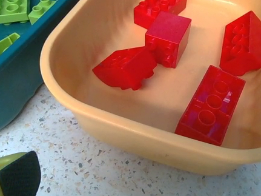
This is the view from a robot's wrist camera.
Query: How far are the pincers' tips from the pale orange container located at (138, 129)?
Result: 29 mm.
